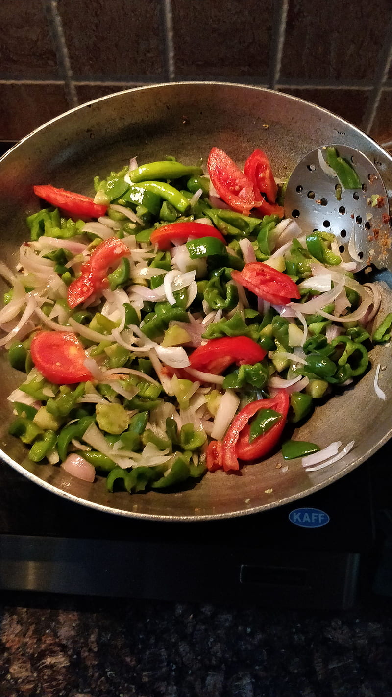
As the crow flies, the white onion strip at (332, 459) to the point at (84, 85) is 36.6 centimeters.
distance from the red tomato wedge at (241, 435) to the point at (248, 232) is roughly 16.1 centimeters
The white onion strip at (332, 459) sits 33.7 centimeters from the camera.
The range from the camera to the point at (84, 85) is 48.1 centimeters.
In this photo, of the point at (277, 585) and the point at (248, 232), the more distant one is the point at (248, 232).
